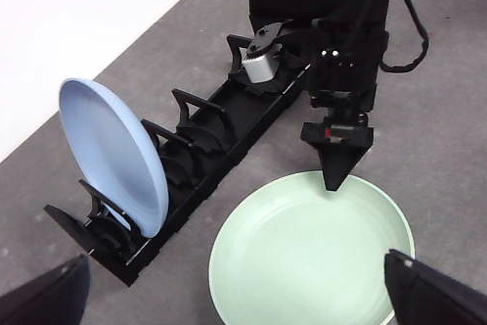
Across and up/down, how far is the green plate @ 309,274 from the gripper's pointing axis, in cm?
right by 7cm, then down by 17cm
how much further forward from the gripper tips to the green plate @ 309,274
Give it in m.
approx. 0.27m
